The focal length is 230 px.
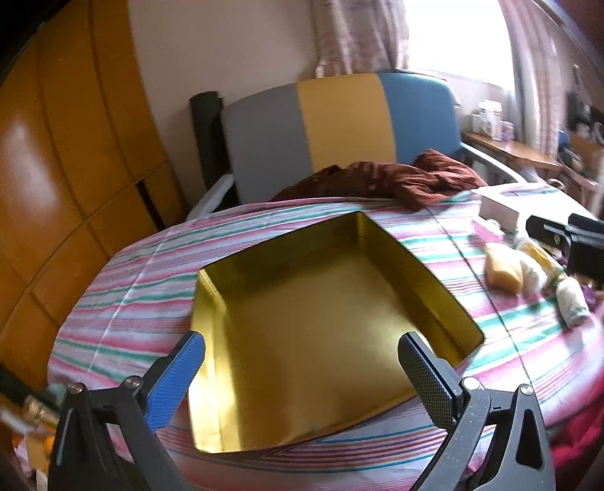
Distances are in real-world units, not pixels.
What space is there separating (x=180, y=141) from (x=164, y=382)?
59.19 inches

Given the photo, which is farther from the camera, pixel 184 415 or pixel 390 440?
pixel 184 415

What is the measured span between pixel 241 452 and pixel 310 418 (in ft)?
0.269

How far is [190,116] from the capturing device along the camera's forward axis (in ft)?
3.424

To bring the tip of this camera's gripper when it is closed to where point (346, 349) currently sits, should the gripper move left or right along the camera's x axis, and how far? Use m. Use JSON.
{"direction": "right", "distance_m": 0.052}

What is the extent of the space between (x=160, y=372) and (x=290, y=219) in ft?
1.482

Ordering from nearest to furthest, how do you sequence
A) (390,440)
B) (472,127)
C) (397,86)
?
(390,440) < (397,86) < (472,127)

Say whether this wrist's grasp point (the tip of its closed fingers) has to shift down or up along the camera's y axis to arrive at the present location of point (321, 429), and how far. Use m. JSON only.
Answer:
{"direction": "down", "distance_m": 0.123}

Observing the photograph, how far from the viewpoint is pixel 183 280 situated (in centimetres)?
41.8

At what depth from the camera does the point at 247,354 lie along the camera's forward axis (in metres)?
0.265

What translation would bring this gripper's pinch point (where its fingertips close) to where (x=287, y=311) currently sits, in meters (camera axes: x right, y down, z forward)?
(-0.018, 0.027, 0.175)

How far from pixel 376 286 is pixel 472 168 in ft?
4.717

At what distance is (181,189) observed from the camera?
52.10 inches

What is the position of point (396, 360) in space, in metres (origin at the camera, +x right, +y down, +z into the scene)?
(0.102, 0.102, 0.218)

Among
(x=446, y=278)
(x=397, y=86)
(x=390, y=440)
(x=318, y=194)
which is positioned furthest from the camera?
(x=397, y=86)

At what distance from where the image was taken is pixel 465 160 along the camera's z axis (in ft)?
3.518

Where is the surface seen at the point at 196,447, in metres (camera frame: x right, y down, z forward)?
(-0.087, 0.153, 0.133)

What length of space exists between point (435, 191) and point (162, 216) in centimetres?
126.2

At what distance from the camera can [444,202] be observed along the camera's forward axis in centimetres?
43.7

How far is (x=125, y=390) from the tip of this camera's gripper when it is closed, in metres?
0.098

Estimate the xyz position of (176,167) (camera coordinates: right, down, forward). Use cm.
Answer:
(-79.9, -62.4, 124.4)

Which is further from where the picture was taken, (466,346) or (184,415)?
(184,415)

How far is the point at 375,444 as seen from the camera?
155 mm

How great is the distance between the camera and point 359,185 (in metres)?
0.494

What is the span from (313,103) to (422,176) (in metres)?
0.671

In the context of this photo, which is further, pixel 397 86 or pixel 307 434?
pixel 397 86

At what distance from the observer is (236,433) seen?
18.8cm
